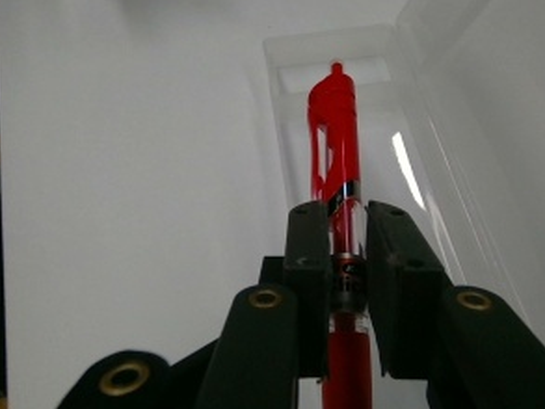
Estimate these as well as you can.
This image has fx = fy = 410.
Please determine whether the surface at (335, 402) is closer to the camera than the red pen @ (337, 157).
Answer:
Yes
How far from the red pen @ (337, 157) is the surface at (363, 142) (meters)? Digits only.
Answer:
0.100
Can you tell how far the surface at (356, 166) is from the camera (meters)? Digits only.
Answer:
0.107
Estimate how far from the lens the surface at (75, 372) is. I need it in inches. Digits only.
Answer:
6.4
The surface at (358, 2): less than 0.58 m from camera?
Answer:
Yes
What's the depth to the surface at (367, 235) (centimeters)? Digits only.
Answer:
9.4
